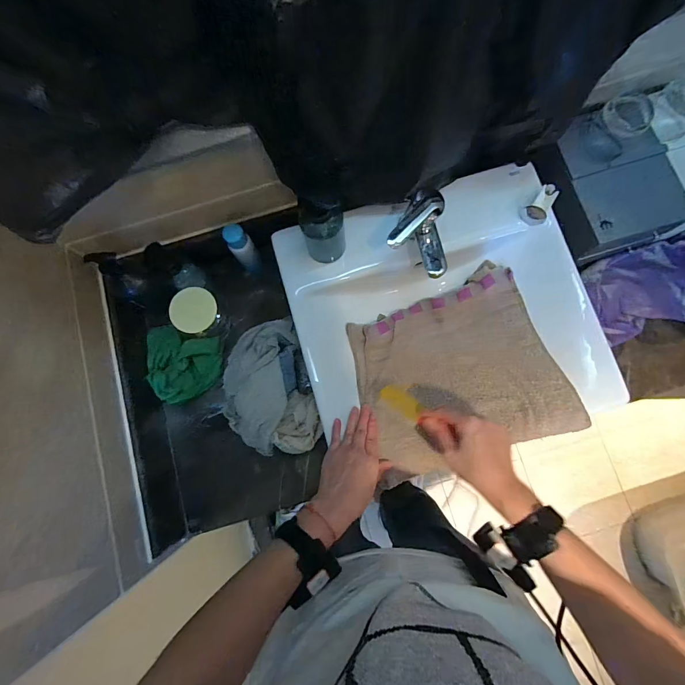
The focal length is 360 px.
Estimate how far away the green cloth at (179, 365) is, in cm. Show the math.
Endpoints: (172, 326), (172, 405)
True size ≈ 15.2 cm
Apparent size = 405 - 326 = 79 px
Depth = focal length · true size / apparent size = 360 · 15.2 / 79 = 69.3 cm
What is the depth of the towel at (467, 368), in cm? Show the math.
Endpoints: (380, 453), (562, 370)
True size ≈ 33.4 cm
Apparent size = √((562 - 380)² + (453 - 370)²) = 200 px
Depth = focal length · true size / apparent size = 360 · 33.4 / 200 = 60.1 cm
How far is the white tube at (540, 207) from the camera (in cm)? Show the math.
Endpoints: (556, 187), (526, 222)
True size ≈ 7.6 cm
Apparent size = √((556 - 526)² + (222 - 187)²) = 46 px
Depth = focal length · true size / apparent size = 360 · 7.6 / 46 = 59.5 cm
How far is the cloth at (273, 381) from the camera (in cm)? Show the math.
Endpoints: (272, 320), (272, 455)
True size ≈ 24.5 cm
Apparent size = 455 - 320 = 135 px
Depth = focal length · true size / apparent size = 360 · 24.5 / 135 = 65.3 cm
